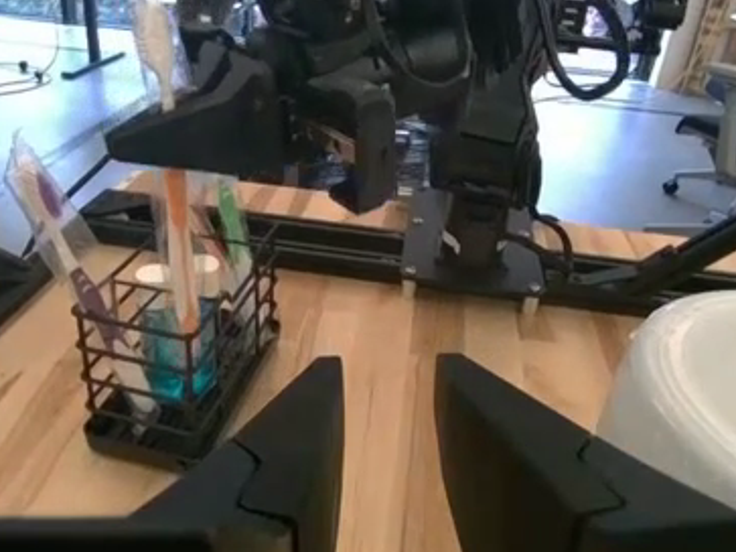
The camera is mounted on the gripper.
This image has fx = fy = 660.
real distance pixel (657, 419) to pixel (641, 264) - 48.0 cm.
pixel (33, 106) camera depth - 349.2 cm.
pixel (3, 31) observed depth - 432.9 cm.
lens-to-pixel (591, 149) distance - 358.9 cm.
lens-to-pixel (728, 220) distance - 55.8 cm.
